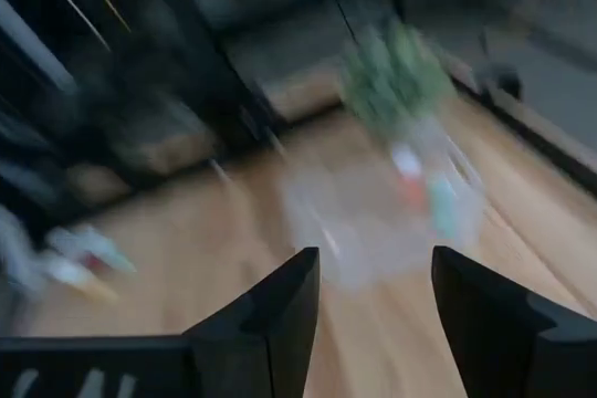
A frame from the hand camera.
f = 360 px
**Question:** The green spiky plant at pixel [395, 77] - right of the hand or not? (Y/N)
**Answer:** Y

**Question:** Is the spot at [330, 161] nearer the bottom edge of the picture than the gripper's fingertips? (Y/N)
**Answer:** N.

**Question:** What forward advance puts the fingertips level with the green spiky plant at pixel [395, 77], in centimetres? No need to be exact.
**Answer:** 38 cm.

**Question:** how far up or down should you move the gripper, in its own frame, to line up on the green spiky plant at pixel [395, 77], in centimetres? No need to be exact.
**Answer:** Up 4 cm.

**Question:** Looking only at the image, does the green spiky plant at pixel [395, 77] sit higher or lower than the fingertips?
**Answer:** Higher.

